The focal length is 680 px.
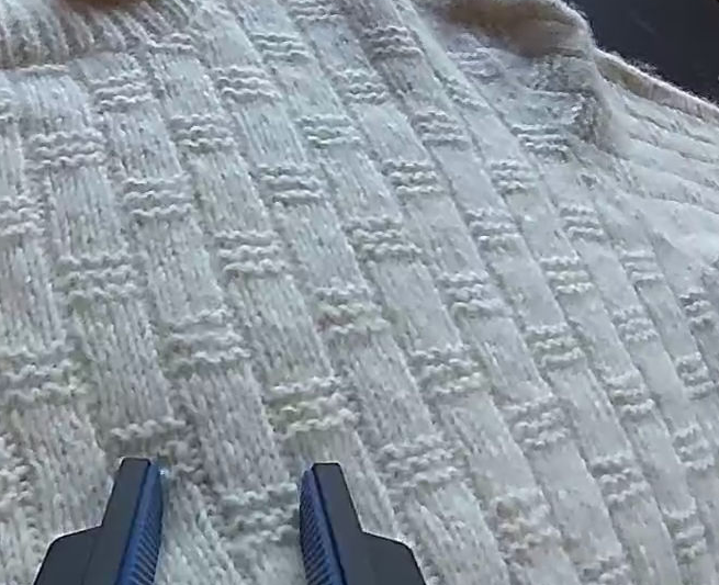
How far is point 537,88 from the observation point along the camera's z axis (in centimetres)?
23.9

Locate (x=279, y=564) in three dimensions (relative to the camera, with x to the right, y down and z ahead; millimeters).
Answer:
(-13, 50, 117)

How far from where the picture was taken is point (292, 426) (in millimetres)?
134

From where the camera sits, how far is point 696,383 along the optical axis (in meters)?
0.18

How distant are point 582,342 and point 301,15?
0.14 meters

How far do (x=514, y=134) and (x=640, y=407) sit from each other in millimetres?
102

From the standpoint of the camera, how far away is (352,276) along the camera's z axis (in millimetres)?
160

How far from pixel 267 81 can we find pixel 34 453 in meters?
0.12

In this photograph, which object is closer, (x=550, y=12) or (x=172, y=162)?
(x=172, y=162)

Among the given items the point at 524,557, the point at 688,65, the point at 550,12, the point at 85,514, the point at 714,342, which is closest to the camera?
the point at 85,514

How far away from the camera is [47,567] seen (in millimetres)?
82

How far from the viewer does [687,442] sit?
16.8 cm

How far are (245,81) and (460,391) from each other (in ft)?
0.34

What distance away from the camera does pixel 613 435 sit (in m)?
0.16

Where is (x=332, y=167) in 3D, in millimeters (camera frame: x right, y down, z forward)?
(-7, -34, 180)

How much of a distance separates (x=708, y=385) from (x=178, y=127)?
6.65 inches

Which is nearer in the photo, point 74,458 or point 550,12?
point 74,458

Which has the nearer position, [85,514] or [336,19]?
[85,514]

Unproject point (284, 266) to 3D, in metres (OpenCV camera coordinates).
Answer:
(-0.017, -0.006, 0.154)

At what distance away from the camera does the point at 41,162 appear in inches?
5.69

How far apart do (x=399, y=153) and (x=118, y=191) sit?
82mm

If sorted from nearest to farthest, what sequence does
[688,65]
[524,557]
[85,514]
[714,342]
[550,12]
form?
1. [85,514]
2. [524,557]
3. [714,342]
4. [550,12]
5. [688,65]

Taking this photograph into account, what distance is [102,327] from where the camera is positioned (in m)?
0.13
